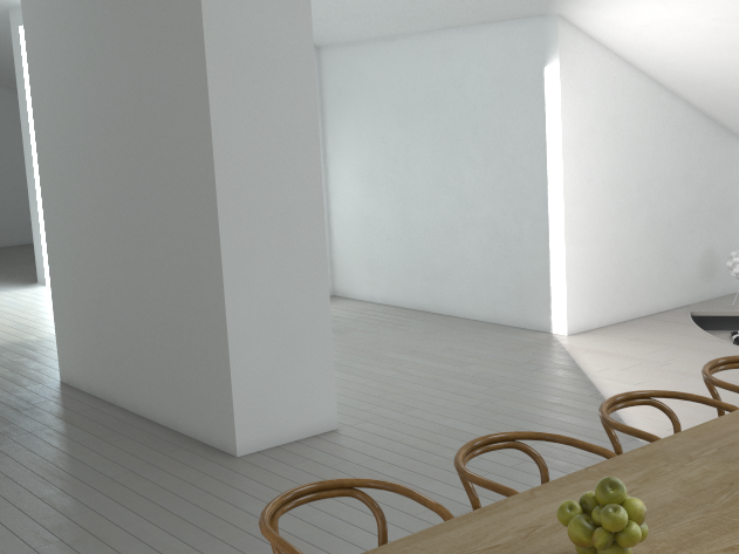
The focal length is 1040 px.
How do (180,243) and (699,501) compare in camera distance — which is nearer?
(699,501)

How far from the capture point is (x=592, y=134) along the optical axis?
28.0ft

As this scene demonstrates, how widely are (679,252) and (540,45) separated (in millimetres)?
2445

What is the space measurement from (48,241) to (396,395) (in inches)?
114

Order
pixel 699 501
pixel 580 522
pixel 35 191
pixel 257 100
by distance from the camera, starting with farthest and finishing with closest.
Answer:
pixel 35 191, pixel 257 100, pixel 699 501, pixel 580 522

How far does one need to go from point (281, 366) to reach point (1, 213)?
1331cm

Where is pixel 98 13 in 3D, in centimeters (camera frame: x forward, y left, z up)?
(662, 169, 165)

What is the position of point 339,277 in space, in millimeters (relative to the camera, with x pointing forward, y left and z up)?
(11097, 320, 0)

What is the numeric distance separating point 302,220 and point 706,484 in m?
3.59

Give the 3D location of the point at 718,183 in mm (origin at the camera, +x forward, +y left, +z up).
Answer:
(9677, -3310, 889)

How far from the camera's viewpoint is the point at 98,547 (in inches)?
189

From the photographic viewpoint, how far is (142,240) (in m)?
6.57

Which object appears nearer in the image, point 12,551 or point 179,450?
point 12,551

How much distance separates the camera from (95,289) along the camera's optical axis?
23.9 ft

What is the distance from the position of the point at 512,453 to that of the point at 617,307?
11.7 feet

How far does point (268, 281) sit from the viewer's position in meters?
5.99

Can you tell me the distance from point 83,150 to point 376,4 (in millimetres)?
3204

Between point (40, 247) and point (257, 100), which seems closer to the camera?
point (257, 100)

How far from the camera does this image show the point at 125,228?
6742mm

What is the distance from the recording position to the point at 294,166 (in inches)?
237

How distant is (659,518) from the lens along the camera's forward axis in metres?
2.68

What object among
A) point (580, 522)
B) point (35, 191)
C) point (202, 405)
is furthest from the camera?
point (35, 191)

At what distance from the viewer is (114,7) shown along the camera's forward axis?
643 cm
